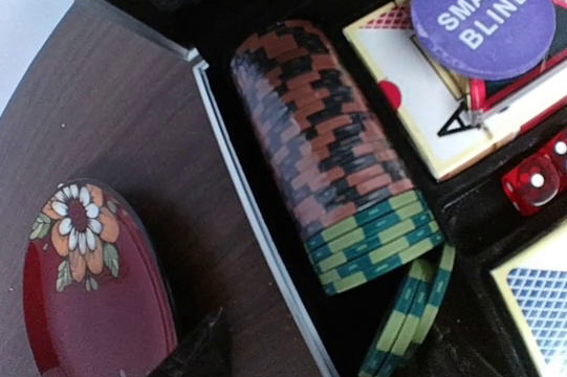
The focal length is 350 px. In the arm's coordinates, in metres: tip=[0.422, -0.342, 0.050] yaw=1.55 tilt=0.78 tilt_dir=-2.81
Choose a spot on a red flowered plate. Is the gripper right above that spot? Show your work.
Red flowered plate: at (96, 305)
Spot straight below the gripper: (325, 331)
Offset right in the picture ≈ -0.143 m
Offset up in the picture ≈ -0.014 m (measured parallel to the ground, though from here the point appears above the landing spot)
Picture right, in the arm's axes = (cos(yaw), sin(yaw)) = (cos(1.55), sin(1.55)) = (0.021, 1.000)
Picture up, in the arm's axes = (-sin(yaw), cos(yaw)) = (-1.000, 0.021)
Move = offset right × picture right + offset up × picture up = -0.143 × (0.021, 1.000) + (-0.014) × (-1.000, 0.021) = (0.011, -0.143) m
Goal = tip + move = (0.422, -0.342) + (0.011, -0.143) = (0.433, -0.485) m
Length of the move = √(0.011² + (-0.143)²) = 0.143 m
Lined up (within 0.02 m)? 0.143 ≥ 0.02, so no
